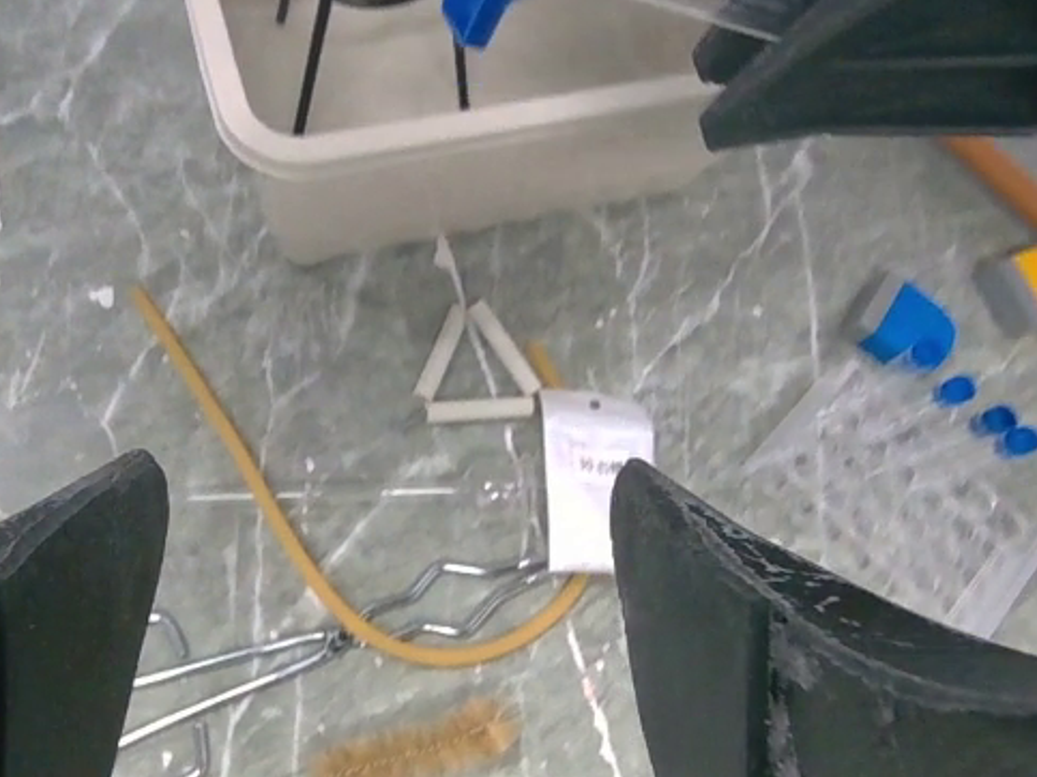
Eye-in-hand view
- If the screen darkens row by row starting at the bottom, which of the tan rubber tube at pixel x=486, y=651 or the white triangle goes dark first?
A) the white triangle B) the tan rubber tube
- B) the tan rubber tube
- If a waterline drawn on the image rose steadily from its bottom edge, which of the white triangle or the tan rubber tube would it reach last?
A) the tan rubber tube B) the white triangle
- B) the white triangle
